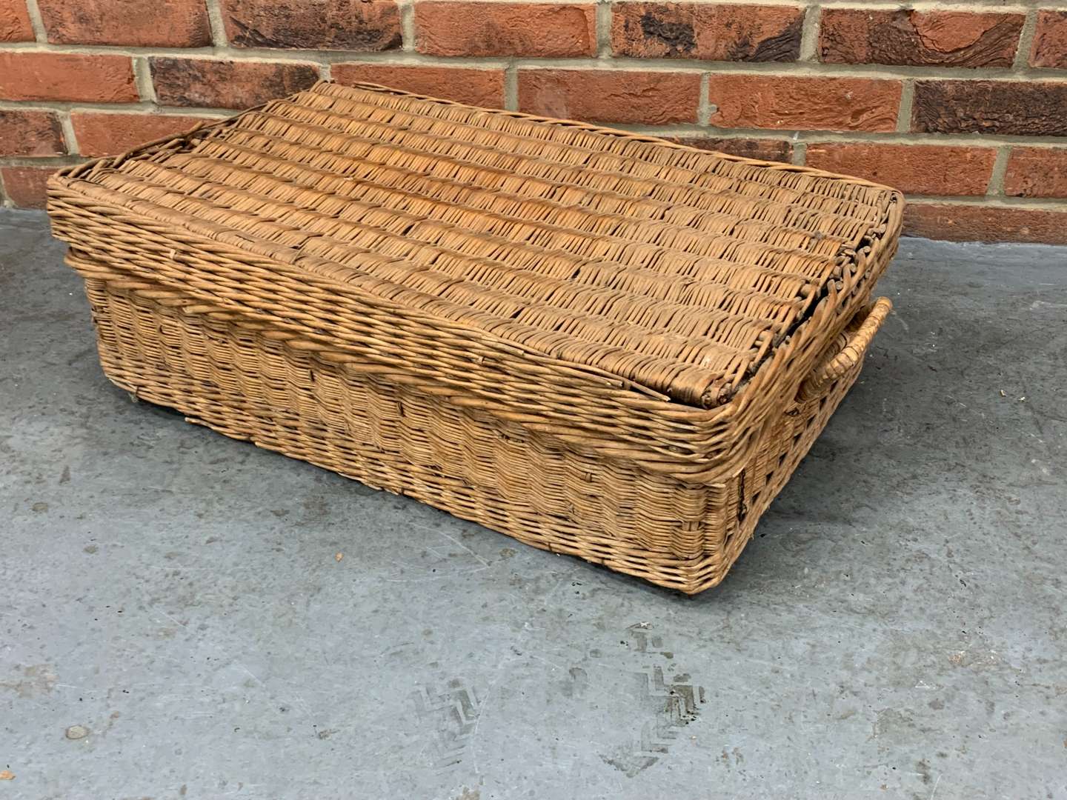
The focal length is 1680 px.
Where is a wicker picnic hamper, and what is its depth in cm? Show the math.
Position in the image: (490, 312)
Endpoints: (55, 230), (855, 370)
Apparent span = sqrt((855 - 55)**2 + (370 - 230)**2) = 812 px
Actual span ~ 74.9 cm
Distance from the camera = focal length * actual span / apparent span = 1680 * 74.9 / 812 = 155.0 cm
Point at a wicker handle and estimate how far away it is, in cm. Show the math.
Position in the image: (846, 351)
Endpoints: (802, 399), (890, 301)
Apparent span = sqrt((890 - 802)**2 + (399 - 301)**2) = 132 px
Actual span ~ 11.8 cm
Distance from the camera = focal length * actual span / apparent span = 1680 * 11.8 / 132 = 150.2 cm
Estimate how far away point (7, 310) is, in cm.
187.6
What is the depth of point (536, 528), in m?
1.524
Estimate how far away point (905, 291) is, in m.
1.905
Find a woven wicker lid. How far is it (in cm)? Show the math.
Position in the image: (533, 230)
Endpoints: (97, 172), (859, 268)
Apparent span = sqrt((859 - 97)**2 + (268 - 172)**2) = 768 px
Actual span ~ 73.2 cm
Distance from the camera = focal length * actual span / apparent span = 1680 * 73.2 / 768 = 160.1 cm
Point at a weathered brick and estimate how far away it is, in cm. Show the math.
Position in the image: (919, 36)
Endpoints: (821, 34), (1017, 38)
Apparent span = sqrt((1017 - 821)**2 + (38 - 34)**2) = 196 px
Actual span ~ 21.8 cm
Distance from the camera = focal length * actual span / apparent span = 1680 * 21.8 / 196 = 186.9 cm
